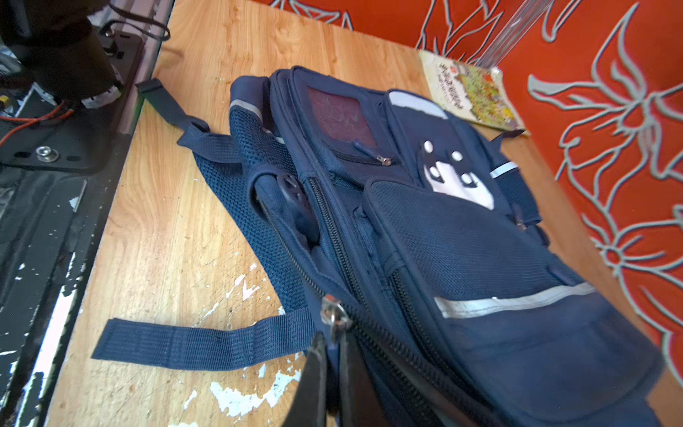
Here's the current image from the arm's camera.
Input: The surface at <130, 66> and the surface at <137, 307>: distance?
a. 26.8 centimetres b. 18.2 centimetres
Output: a
Input: The surface at <130, 66> and the surface at <568, 24>: which one is nearer to the camera?
a. the surface at <568, 24> b. the surface at <130, 66>
Output: b
Input: How far from the surface at <429, 179> is the surface at <561, 63>?
a. 51.2 centimetres b. 23.7 centimetres
Output: a
Input: distance camera the surface at <107, 110>
a. 14.1 centimetres b. 7.8 centimetres c. 46.1 centimetres d. 25.5 centimetres
Output: d
Input: I want to know how far the surface at <561, 63> is from the camera.
a. 51.3 centimetres b. 34.1 centimetres c. 116.2 centimetres d. 77.2 centimetres
Output: a
